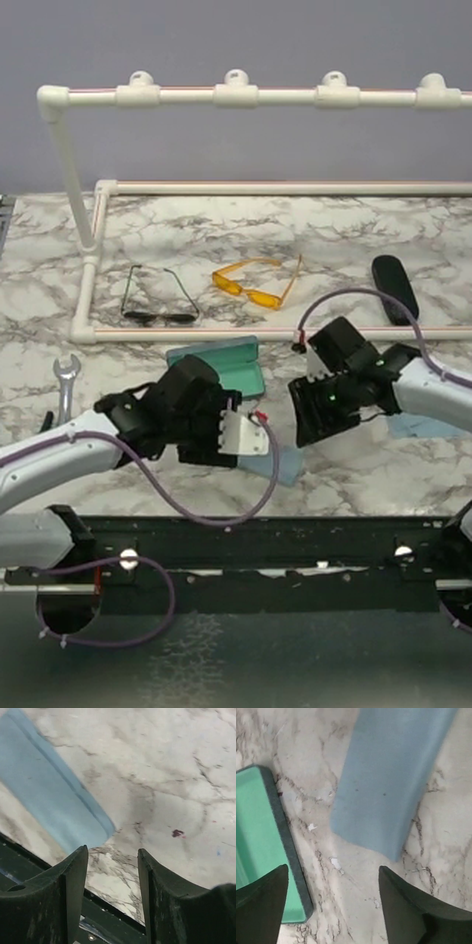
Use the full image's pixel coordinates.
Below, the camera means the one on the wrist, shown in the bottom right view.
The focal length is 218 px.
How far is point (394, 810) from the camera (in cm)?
17.6
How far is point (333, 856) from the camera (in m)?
0.207
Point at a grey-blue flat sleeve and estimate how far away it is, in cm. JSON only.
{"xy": [391, 780], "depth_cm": 17.1}
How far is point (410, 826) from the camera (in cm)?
17.5
